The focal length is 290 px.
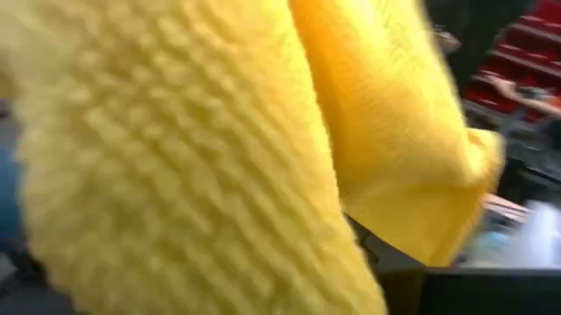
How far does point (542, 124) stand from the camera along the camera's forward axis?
236.6 centimetres

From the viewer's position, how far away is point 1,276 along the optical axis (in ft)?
0.945

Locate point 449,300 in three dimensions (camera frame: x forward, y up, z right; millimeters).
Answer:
(36, -18, 22)

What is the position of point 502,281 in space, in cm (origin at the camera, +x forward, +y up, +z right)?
(3.6, -1.5, 2.8)

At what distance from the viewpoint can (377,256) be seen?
0.207ft

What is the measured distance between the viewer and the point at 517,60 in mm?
3232

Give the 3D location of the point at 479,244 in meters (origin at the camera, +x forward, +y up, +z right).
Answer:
(0.476, -0.143, 0.333)

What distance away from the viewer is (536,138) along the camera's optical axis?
7.366ft

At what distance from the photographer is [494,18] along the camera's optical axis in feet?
1.370

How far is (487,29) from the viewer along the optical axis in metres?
0.427

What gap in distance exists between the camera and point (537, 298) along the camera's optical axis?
0.118ft

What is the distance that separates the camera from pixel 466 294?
0.036 meters
